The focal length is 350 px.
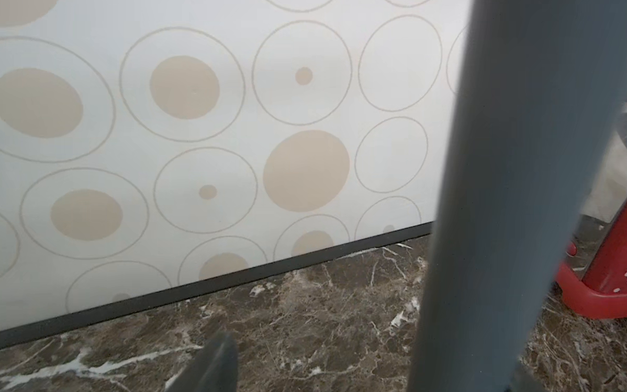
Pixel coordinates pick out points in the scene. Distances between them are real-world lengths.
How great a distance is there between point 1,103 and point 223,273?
26.4 cm

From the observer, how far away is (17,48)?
28.3 cm

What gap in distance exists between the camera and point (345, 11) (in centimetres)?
32.2

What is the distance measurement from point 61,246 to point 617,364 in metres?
0.56

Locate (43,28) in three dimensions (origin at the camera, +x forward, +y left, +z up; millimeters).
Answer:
(279, 203, 121)

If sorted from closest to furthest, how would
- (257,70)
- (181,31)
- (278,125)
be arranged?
1. (181,31)
2. (257,70)
3. (278,125)

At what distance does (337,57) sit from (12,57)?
0.861ft

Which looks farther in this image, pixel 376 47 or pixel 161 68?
pixel 376 47

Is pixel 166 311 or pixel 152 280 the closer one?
pixel 166 311

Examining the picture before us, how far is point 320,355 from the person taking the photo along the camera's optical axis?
36.1 centimetres

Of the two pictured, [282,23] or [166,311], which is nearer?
[282,23]

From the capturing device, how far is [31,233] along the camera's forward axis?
37.6 cm

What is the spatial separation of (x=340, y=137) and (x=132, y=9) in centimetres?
22.7

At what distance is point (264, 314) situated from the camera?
1.300ft

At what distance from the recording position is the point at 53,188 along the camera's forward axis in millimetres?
355

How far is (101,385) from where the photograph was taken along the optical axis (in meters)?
0.36

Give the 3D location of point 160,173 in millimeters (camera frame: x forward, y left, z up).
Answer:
(373, 151, 24)

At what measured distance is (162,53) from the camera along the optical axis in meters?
0.31

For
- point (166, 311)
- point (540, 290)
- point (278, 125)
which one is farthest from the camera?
point (166, 311)

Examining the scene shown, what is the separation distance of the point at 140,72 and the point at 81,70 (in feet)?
0.14

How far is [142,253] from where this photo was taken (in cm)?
42.0

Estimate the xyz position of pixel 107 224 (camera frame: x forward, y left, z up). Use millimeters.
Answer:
(390, 207, -24)

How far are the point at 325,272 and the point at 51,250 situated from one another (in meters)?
0.28
